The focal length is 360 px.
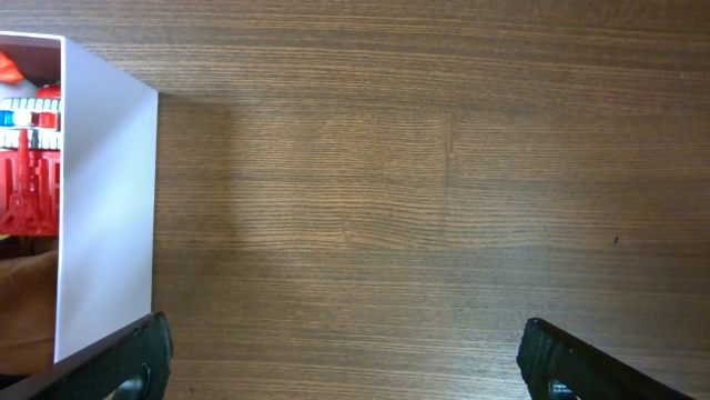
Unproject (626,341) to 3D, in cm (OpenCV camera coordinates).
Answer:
(21.4, 11.1, 27.7)

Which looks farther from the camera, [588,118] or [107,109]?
[588,118]

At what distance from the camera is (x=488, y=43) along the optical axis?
27.3cm

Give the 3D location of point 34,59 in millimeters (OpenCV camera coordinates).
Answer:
(-180, -79, 203)

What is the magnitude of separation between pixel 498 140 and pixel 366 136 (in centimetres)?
10.1

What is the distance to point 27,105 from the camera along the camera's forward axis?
0.627 ft

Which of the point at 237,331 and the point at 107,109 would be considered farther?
the point at 237,331

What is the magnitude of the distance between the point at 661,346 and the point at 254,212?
33.1 cm

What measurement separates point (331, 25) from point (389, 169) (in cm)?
11.7

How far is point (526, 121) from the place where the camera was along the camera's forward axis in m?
0.274

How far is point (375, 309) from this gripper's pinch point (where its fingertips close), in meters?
0.182

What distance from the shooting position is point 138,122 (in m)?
0.237

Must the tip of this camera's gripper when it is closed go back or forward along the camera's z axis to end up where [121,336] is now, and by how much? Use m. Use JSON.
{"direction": "back", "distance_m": 0.018}

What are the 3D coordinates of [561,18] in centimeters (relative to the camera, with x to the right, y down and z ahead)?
(16.2, -13.9, 27.5)

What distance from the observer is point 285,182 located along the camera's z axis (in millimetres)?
267

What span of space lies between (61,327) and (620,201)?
1.207 feet

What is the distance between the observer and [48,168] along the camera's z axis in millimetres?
192

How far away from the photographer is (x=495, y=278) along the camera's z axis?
0.273 meters

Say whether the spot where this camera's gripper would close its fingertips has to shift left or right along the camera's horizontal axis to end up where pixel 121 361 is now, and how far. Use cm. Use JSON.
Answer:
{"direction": "left", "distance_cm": 4.8}

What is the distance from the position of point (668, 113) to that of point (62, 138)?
0.401m

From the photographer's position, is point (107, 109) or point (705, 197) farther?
point (705, 197)

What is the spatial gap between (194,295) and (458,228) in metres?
0.203

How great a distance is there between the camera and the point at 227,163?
0.266 m

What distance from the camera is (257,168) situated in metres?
0.267

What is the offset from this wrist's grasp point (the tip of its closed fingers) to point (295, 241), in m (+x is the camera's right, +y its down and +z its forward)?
(-0.041, -0.003, 0.173)
